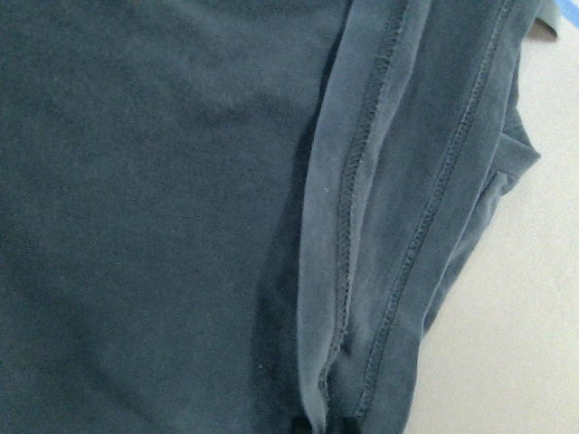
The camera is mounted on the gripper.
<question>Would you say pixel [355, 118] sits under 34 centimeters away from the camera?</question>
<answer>yes</answer>
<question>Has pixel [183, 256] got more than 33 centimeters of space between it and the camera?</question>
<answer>no</answer>
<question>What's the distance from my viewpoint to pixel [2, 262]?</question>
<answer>13.1 centimeters</answer>
